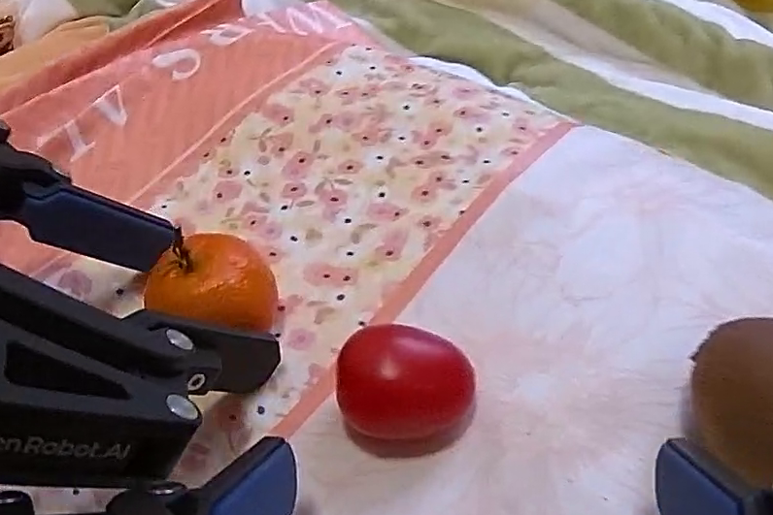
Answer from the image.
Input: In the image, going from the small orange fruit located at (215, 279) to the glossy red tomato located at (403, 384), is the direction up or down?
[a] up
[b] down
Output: b
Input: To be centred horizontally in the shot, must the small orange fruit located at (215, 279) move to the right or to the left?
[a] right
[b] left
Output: a
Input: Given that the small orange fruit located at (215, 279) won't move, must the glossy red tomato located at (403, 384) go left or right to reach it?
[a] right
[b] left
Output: b
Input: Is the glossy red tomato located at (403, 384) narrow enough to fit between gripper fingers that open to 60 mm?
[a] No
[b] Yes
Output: b
